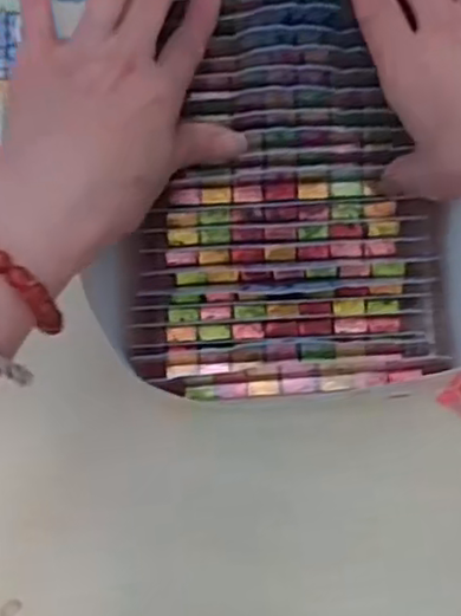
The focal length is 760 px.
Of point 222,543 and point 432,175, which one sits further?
point 222,543

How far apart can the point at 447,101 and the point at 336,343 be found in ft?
0.43

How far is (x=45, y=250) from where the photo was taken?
0.27 meters

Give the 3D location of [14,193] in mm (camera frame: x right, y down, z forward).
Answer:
(-78, -40, 284)

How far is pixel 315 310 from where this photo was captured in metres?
0.40

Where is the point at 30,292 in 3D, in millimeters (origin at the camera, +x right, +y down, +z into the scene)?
(-70, -4, 268)

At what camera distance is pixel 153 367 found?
1.265ft

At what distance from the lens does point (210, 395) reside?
1.279 ft

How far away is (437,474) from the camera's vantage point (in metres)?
0.41

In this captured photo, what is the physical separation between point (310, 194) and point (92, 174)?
150mm

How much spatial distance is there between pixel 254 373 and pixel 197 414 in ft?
0.18

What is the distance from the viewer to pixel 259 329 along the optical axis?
394 millimetres

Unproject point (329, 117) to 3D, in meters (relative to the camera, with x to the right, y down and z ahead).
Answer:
(0.051, -0.096, 0.415)

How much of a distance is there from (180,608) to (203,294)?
175 millimetres

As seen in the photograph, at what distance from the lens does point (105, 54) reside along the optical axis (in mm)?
333

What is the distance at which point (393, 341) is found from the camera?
1.264 ft

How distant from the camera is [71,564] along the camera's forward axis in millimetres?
410

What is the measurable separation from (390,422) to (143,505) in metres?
0.15

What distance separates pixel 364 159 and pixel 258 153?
0.06m

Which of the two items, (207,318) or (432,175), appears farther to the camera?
(207,318)
